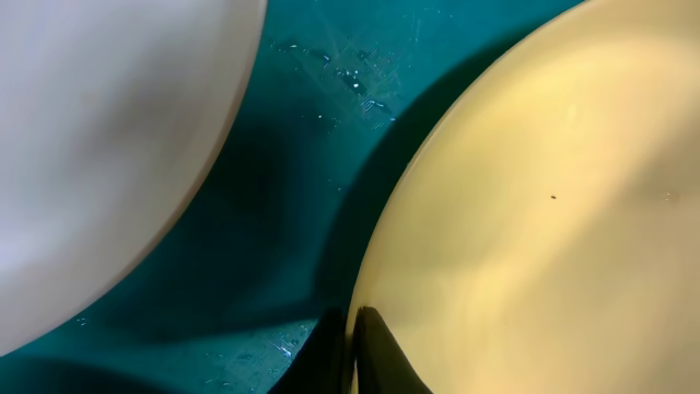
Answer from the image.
The picture puts the spot at pixel (165, 125) at a depth of 8.3 centimetres.
When the spot at pixel (594, 305) and the white plate seen at (98, 142) are compared by camera distance, the farther is the spot at pixel (594, 305).
In camera coordinates, the tray floor seen at (295, 164) has a depth of 9.5 centimetres.
The spot at pixel (684, 78) lies at roughly 11.0 centimetres from the camera.
The vector from the white plate seen at (98, 142) to the tray floor seen at (295, 164) has a length of 4.6 centimetres.
